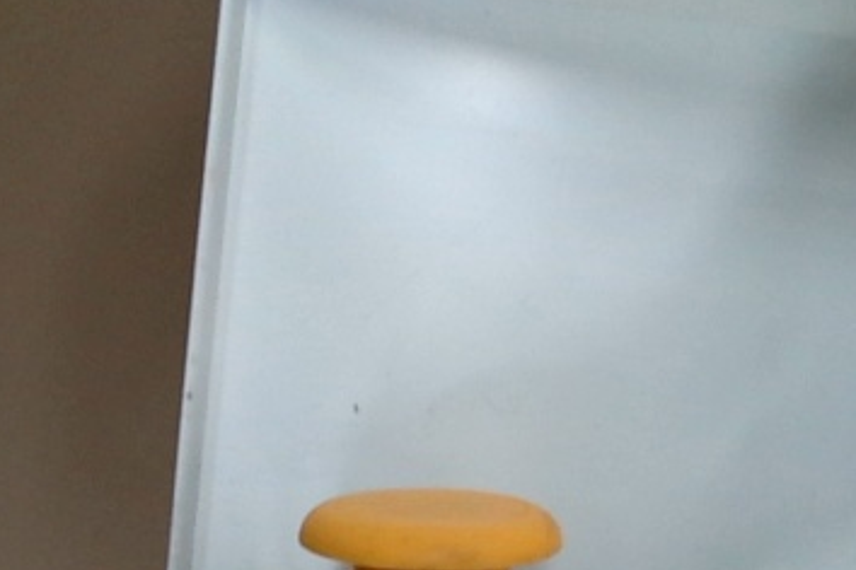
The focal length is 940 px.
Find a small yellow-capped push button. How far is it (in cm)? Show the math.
Position in the image: (417, 544)
Edges: (303, 543), (551, 553)
Apparent size = √((551 - 303)² + (553 - 543)²) = 248 px
Real size ≈ 4.0 cm
Distance = focal length · real size / apparent size = 940 · 4.0 / 248 = 15.2 cm
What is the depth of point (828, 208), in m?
0.20
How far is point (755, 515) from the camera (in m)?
0.21
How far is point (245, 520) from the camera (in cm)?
19.1
